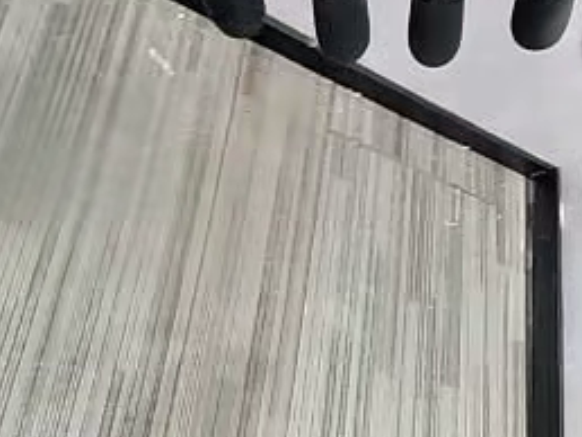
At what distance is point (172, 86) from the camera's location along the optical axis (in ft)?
2.410

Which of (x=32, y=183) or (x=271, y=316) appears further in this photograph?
(x=271, y=316)

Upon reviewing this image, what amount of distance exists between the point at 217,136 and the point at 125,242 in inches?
6.02

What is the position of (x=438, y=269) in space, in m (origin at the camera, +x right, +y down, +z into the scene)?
(0.191, 0.066, 0.898)

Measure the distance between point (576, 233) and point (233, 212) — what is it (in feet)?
1.730

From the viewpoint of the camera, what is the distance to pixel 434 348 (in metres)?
0.859

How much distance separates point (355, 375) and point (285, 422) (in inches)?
3.96

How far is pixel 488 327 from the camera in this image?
3.040 feet

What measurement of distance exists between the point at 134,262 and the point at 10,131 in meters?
0.153

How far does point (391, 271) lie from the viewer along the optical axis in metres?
0.851

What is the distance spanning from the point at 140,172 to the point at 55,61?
125 millimetres

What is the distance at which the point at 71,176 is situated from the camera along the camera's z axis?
0.656 meters

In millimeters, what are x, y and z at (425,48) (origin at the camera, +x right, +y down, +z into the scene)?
(35, -45, 177)

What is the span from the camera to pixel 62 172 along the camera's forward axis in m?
0.653

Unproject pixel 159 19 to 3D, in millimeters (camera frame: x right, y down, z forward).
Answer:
(-136, -210, 745)

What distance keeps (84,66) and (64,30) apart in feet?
0.126

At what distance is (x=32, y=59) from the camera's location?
2.172ft

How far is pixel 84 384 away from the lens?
0.623 m

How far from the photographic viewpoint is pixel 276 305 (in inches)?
29.39
